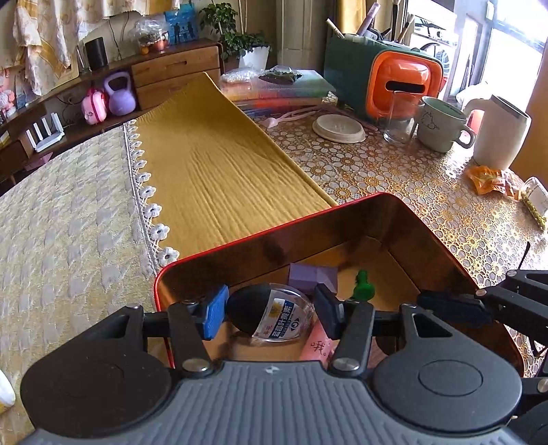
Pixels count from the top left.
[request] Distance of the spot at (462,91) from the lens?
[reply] About 1651mm
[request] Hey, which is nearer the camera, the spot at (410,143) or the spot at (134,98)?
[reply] The spot at (410,143)
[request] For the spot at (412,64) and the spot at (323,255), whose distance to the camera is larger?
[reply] The spot at (412,64)
